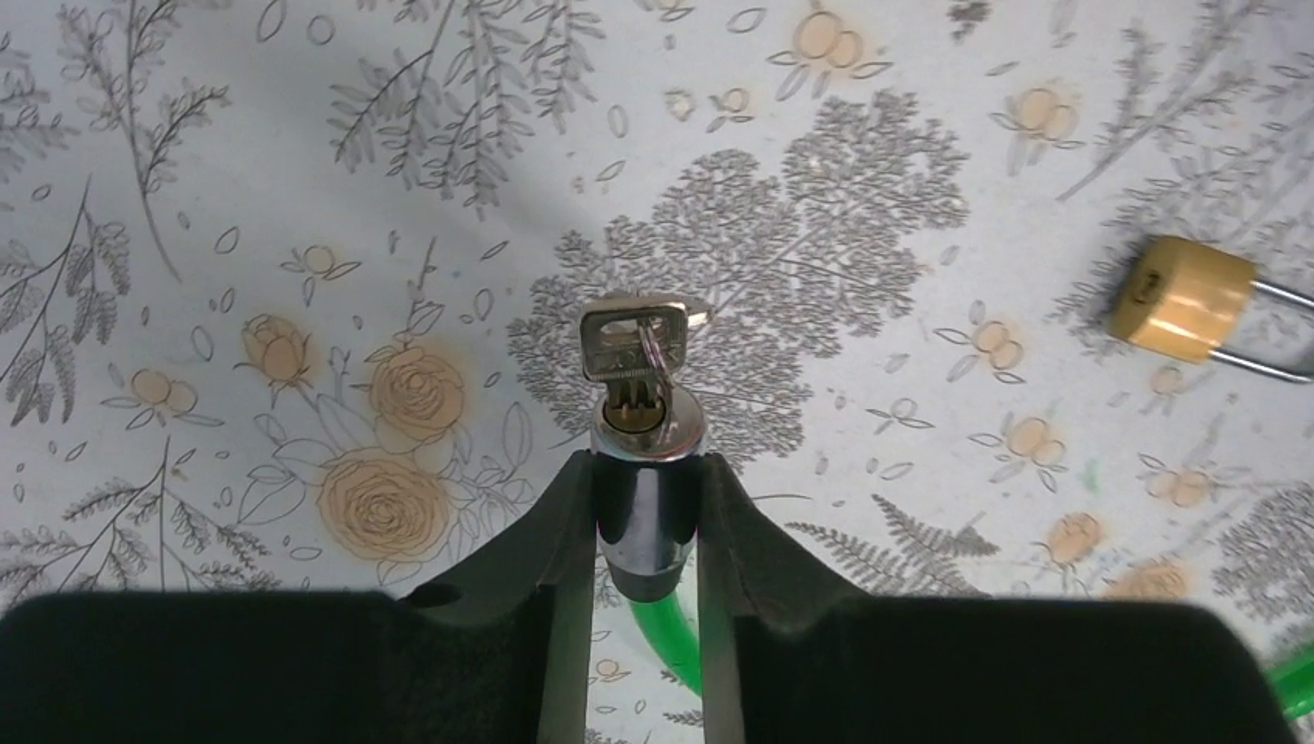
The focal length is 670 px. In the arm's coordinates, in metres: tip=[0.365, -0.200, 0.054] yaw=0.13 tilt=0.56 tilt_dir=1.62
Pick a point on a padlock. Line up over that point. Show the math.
Padlock: at (1189, 287)
Where the gripper would land: (650, 462)
Offset right in the image ≈ 0.142 m
Offset up in the image ≈ 0.033 m
Image right, in the arm's axes = (cos(yaw), sin(yaw)) = (cos(0.13), sin(0.13)) = (0.992, 0.130)
Image up, in the arm's axes = (-sin(yaw), cos(yaw)) = (-0.130, 0.992)
Move = offset right × image right + offset up × image up = 0.142 × (0.992, 0.130) + 0.033 × (-0.130, 0.992) = (0.137, 0.051) m
Goal = tip + move = (0.365, -0.200) + (0.137, 0.051) = (0.502, -0.149) m
Length of the move = √(0.137² + 0.051²) = 0.146 m
Lined up already (within 0.02 m)? 0.146 ≥ 0.02, so no
